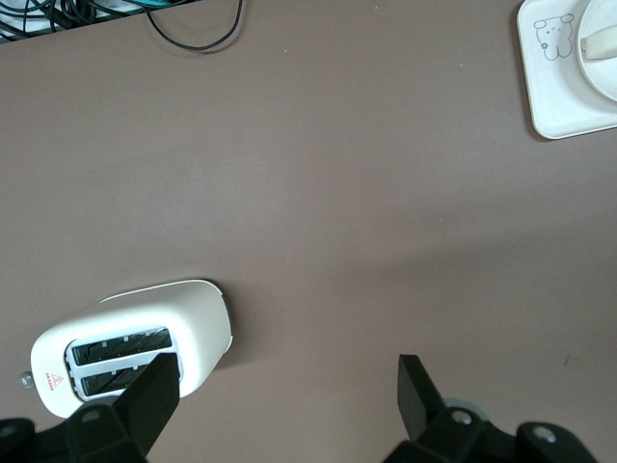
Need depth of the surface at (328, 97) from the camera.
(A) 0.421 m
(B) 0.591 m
(B) 0.591 m

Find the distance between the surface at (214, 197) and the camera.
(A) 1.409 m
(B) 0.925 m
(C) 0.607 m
(C) 0.607 m

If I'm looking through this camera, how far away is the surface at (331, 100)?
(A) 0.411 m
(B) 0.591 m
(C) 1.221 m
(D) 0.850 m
(B) 0.591 m

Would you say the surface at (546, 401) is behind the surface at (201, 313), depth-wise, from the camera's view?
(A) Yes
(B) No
(A) Yes

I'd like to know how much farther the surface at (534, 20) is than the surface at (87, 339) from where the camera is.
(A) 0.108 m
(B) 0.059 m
(A) 0.108 m

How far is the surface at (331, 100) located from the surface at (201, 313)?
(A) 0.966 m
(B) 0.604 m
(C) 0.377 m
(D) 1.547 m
(C) 0.377 m

